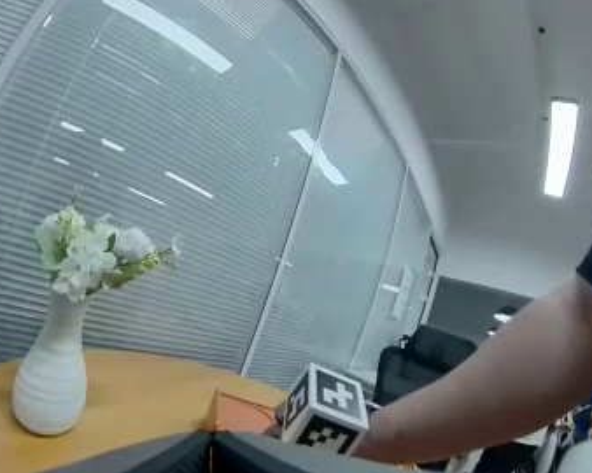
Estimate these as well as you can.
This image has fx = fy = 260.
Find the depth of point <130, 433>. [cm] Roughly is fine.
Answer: Around 27 cm.
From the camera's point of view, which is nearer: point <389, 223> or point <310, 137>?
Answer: Point <310, 137>.
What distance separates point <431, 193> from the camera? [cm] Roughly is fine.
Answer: Around 302 cm.
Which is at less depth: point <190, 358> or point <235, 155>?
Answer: Point <190, 358>.
